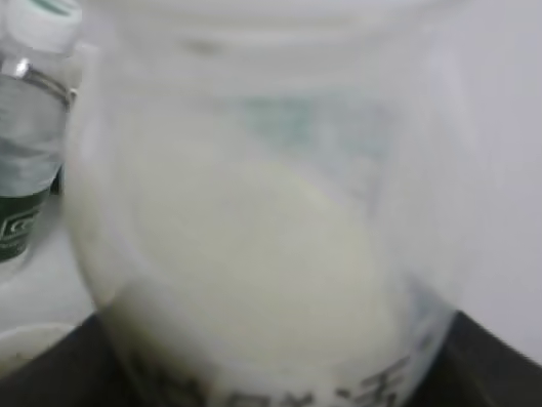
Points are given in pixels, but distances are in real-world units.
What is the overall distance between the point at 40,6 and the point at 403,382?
0.207 meters

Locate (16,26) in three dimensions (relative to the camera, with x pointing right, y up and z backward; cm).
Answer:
(-10.8, 7.6, -21.7)

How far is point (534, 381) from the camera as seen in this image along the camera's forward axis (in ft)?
0.230

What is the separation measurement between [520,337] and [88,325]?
0.305m

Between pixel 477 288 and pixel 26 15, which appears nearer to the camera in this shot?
pixel 26 15

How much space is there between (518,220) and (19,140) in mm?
281

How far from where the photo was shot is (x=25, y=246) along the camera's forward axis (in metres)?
0.281

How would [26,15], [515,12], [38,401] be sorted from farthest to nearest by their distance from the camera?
1. [515,12]
2. [26,15]
3. [38,401]

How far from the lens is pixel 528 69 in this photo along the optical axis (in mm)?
297

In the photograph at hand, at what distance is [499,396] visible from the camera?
66 millimetres

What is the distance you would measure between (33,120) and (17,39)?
0.036 metres

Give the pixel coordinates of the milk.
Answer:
[267,243]

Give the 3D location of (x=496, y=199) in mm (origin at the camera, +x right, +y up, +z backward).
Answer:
(142, 3, -316)

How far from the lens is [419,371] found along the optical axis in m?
0.088

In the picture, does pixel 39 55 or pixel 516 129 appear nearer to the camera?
pixel 39 55

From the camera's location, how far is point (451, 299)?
1.107 feet

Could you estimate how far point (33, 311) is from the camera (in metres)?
0.274

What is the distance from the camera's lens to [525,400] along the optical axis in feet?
0.214
